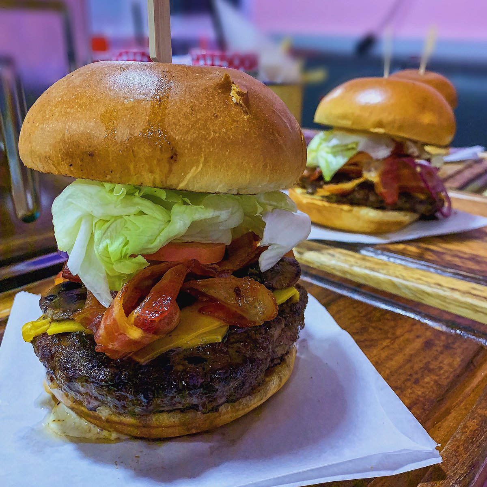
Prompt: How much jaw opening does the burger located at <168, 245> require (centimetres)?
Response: 9.9cm

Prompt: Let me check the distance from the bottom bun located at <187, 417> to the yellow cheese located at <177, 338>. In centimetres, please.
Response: 3.2cm

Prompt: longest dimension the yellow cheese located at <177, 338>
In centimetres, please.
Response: 11.2cm

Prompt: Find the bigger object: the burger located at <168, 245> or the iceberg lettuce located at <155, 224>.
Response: the burger

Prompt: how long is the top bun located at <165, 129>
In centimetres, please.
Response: 10.8cm

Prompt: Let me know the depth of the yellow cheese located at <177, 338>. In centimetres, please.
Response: 26.6cm

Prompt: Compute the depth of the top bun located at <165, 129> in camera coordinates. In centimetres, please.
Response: 25.4cm

